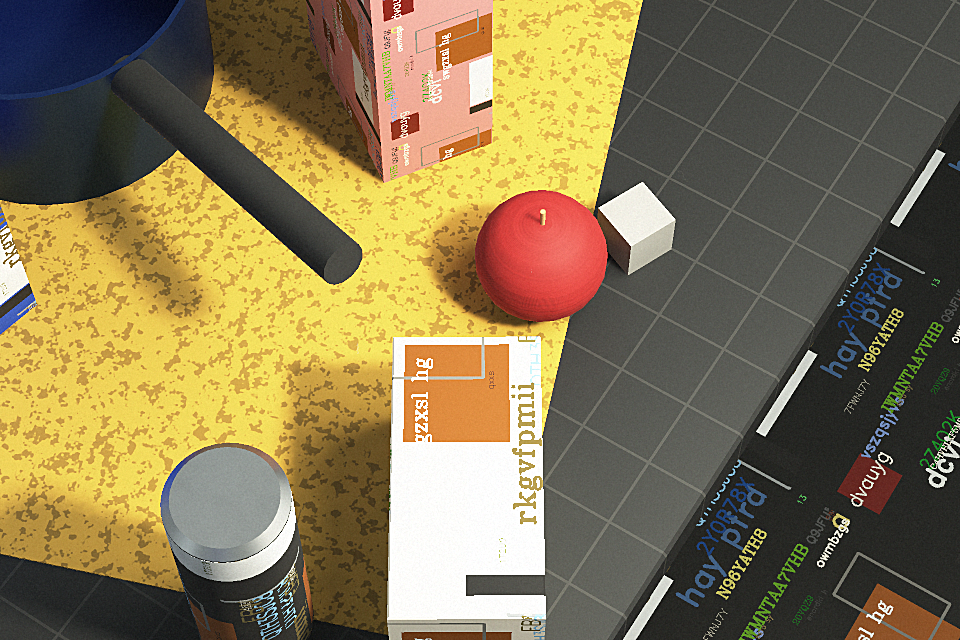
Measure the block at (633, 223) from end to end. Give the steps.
Physical size ≈ 3.7 cm
Edges: (618, 197), (655, 258)
Size in the image = √((655 − 618)² + (258 − 197)²) = 71 px
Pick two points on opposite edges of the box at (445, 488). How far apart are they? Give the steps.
Physical size ≈ 6.6 cm
Edges: (390, 488), (542, 488)
Size in the image = 542 − 390 = 152 px
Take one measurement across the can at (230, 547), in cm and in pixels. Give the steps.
Physical size ≈ 5.1 cm
Edges: (174, 558), (298, 534)
Size in the image = √((298 − 174)² + (558 − 534)²) = 126 px
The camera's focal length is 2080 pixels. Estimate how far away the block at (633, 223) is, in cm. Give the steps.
Depth = focal length × physical size / size in the image = 2080 × 3.7 / 71 = 108.4 cm
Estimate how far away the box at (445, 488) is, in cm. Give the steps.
Depth = focal length × physical size / size in the image = 2080 × 6.6 / 152 = 90.3 cm
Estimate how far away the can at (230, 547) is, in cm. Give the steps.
Depth = focal length × physical size / size in the image = 2080 × 5.1 / 126 = 84.2 cm
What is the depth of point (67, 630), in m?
0.951
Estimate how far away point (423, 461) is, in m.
0.905
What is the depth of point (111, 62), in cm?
110.6
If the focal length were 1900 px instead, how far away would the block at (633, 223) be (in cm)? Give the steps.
Depth = focal length × physical size / size in the image = 1900 × 3.7 / 71 = 99.0 cm
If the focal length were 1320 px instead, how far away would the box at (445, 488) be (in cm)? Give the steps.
Depth = focal length × physical size / size in the image = 1320 × 6.6 / 152 = 57.3 cm
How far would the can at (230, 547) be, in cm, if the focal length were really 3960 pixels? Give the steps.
Depth = focal length × physical size / size in the image = 3960 × 5.1 / 126 = 160.3 cm
